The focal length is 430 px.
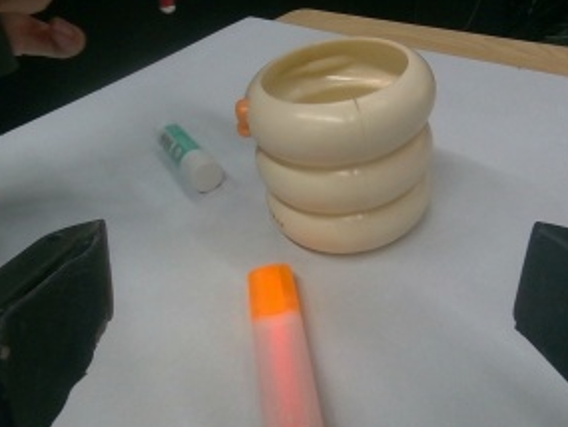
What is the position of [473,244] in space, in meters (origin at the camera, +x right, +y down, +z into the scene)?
(0.109, 0.018, 0.252)

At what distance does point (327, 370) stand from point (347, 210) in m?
0.082

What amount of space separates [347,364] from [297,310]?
36 mm

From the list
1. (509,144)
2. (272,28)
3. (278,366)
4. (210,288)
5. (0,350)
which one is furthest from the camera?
(272,28)

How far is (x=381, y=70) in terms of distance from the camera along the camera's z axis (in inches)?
10.34

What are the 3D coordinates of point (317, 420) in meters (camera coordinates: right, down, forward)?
(0.014, 0.087, 0.183)

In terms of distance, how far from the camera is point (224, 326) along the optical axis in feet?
0.789

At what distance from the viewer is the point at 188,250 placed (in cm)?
29.1

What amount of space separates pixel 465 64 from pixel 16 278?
432 mm

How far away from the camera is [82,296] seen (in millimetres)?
73

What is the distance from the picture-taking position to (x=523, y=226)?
25.6 centimetres

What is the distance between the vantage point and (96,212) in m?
0.343

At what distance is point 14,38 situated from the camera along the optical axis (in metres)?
0.233

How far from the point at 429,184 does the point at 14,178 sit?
378 millimetres

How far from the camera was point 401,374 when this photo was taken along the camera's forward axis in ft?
0.666

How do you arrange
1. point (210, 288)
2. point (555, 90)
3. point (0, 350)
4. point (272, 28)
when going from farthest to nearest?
point (272, 28) → point (555, 90) → point (210, 288) → point (0, 350)

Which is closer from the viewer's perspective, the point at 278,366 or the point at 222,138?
the point at 278,366

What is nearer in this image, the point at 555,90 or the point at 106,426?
the point at 106,426

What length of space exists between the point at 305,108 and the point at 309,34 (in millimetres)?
379

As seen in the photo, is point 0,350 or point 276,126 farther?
point 276,126

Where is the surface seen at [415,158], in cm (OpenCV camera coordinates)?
(6.8, -2.9, 22.8)

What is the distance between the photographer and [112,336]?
24.8 centimetres

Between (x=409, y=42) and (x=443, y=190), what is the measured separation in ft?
0.959
